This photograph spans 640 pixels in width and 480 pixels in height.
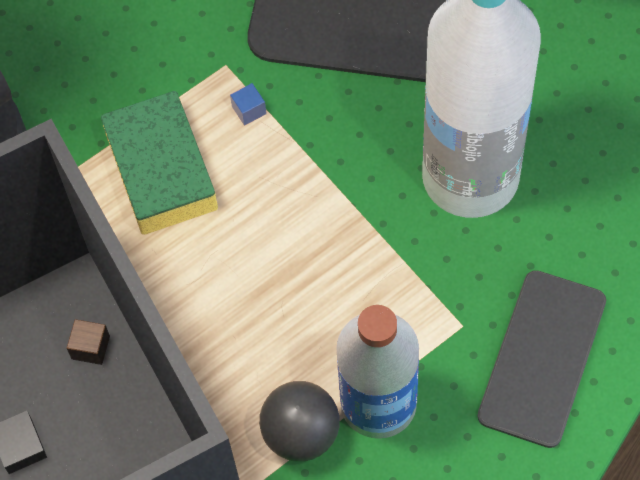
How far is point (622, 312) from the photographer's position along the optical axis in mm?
1466

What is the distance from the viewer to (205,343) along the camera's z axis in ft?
4.815

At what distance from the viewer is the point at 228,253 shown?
1.504m

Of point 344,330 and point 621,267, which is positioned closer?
point 344,330

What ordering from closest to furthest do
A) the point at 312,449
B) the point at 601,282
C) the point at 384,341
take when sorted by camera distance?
1. the point at 384,341
2. the point at 312,449
3. the point at 601,282

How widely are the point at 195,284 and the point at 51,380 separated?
0.495 feet

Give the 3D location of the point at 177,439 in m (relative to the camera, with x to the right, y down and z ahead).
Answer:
(-0.120, 0.169, 1.428)

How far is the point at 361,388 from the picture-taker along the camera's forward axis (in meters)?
1.324

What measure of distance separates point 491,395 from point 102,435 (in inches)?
13.04

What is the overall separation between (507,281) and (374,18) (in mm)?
292

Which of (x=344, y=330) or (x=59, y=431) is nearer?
(x=344, y=330)

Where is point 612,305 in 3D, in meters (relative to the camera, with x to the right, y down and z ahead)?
(0.254, 0.057, 1.469)

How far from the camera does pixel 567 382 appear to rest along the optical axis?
1.432m

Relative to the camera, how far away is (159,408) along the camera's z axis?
1.440 metres

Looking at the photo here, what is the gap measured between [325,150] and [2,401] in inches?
14.46

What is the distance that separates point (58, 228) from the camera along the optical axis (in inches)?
56.75

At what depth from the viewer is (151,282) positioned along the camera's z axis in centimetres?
149.4
